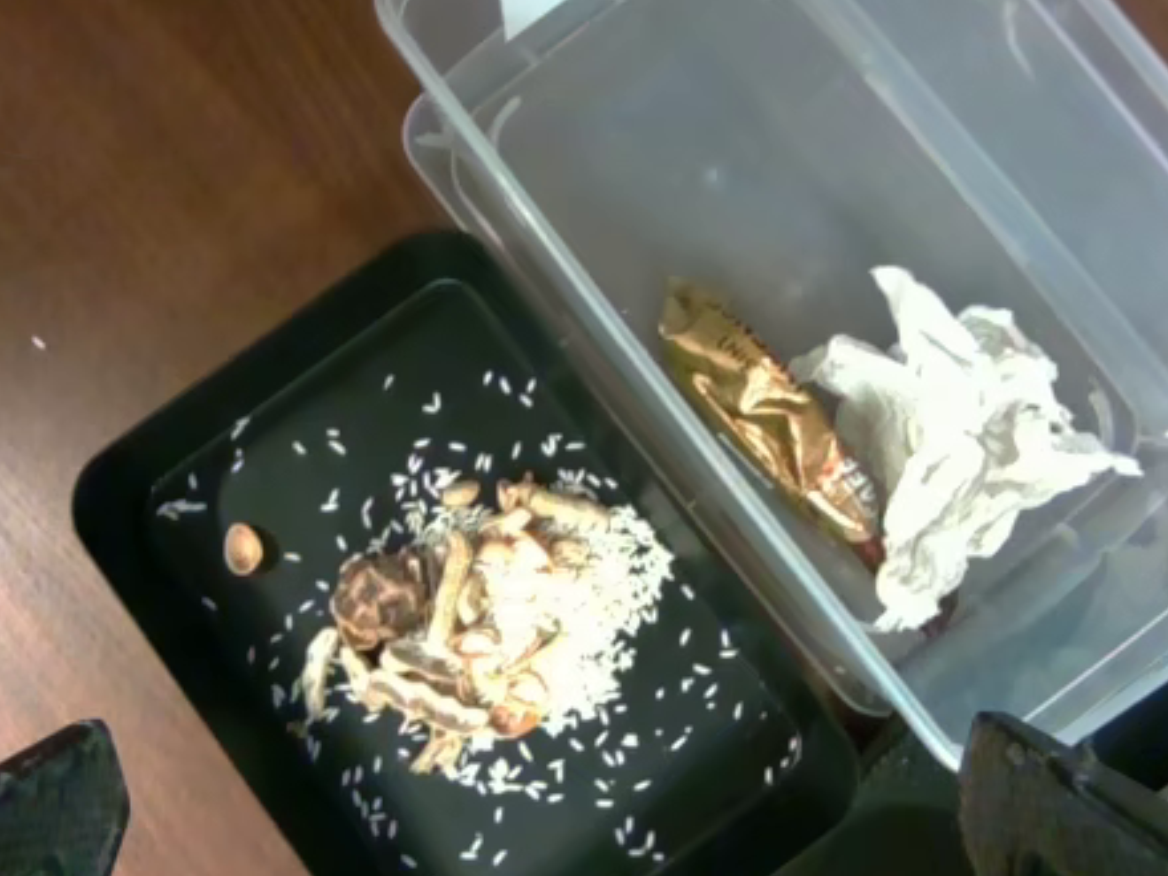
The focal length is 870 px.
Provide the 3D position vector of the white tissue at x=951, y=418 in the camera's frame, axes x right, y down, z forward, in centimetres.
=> (14.6, -1.5, 31.3)
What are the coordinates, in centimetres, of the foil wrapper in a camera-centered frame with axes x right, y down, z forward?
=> (7.3, -2.8, 33.3)
